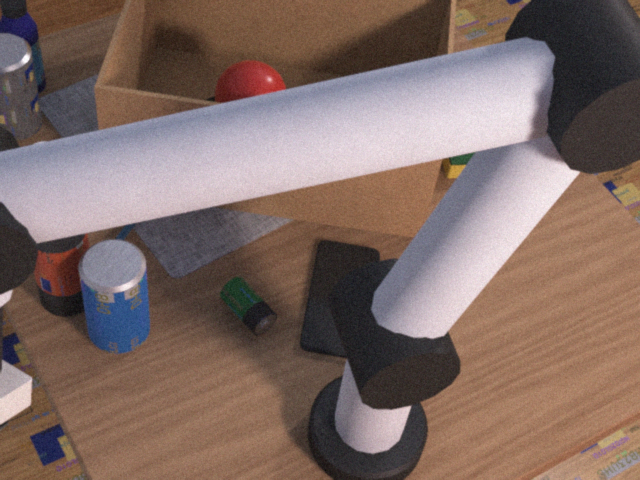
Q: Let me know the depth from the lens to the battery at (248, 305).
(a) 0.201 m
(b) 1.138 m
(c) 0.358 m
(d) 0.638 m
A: b
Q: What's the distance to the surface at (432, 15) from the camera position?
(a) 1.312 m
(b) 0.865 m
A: a
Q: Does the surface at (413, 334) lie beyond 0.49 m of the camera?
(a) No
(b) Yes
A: b
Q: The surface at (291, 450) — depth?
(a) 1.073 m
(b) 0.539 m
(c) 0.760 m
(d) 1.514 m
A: a
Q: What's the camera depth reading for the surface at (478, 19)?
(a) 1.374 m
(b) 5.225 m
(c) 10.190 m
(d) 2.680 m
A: d
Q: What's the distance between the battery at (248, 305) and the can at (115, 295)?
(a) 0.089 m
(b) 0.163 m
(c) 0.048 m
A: b
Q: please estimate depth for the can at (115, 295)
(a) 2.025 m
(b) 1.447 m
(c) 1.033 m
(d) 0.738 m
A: c
